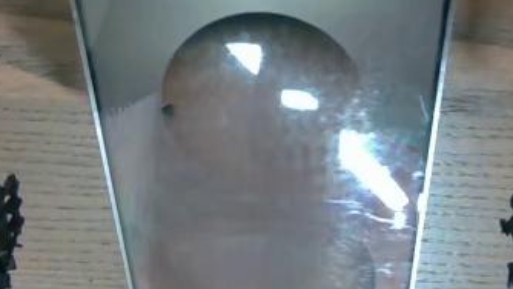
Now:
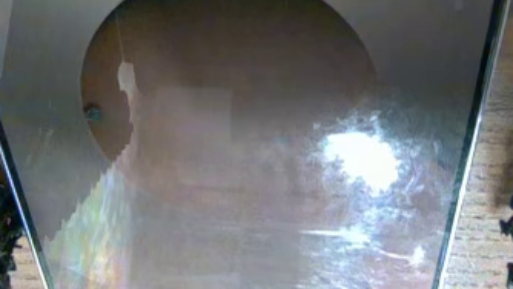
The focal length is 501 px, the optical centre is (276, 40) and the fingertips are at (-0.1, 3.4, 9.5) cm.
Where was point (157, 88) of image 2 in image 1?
[213, 93]
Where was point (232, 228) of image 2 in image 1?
[263, 198]
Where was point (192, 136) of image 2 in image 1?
[236, 126]
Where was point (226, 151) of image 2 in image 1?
[259, 138]
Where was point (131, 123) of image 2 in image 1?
[194, 118]
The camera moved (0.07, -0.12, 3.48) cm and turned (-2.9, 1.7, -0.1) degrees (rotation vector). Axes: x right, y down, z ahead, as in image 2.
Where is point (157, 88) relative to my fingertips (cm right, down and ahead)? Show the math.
In image 1: (213, 93)
Lens distortion: small
Corrected for the turn = (213, 93) rotated by (2.9, -1.7, 0.1) degrees = (198, 68)
Parallax in x = 198 − 157 = 41 px
Pixels from centre = 198 − 276 = -78 px
Depth = (focal length × move right − pixels from centre × move ahead) ÷ parallax = (501 × 0.07 − (-78) × 3.48) ÷ 41 = (35.07 − (-271.44)) ÷ 41 = 306.51 ÷ 41 = 7.5 cm
Right of the camera = (x − centre x) × depth ÷ focal length = (157 − 276) × 7.5 ÷ 501 = -1.8 cm
Down from the camera = (y − centre y) × depth ÷ focal length = (88 − 40) × 7.5 ÷ 501 = 0.7 cm
From the fingertips = (right, down, depth) − fingertips = (-1.8, 0.7, 7.5) − (-0.1, 3.4, 9.5) = (-1.7, -2.7, -2.0) cm
Would closing now pinch that exact spot? no
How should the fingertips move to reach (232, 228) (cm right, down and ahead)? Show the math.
In image 1: (263, 198)
Lens distortion: small
Corrected for the turn = (263, 198) rotated by (2.9, -1.7, 0.1) degrees = (248, 171)
Parallax in y = 171 − 228 = -57 px
Pixels from centre = 171 − 40 = 131 px
Depth = (focal length × move down − pixels from centre × move ahead) ÷ parallax = (501 × (-0.12) − 131 × 3.48) ÷ (-57) = (-60.12 − 455.88) ÷ (-57) = -516 ÷ (-57) = 9.1 cm
Right of the camera = (x − centre x) × depth ÷ focal length = (232 − 276) × 9.1 ÷ 501 = -0.8 cm
Down from the camera = (y − centre y) × depth ÷ focal length = (228 − 40) × 9.1 ÷ 501 = 3.4 cm
From the fingertips = (right, down, depth) − fingertips = (-0.8, 3.4, 9.1) − (-0.1, 3.4, 9.5) = (-0.7, 0.0, -0.4) cm
Would closing now pinch that exact spot? yes
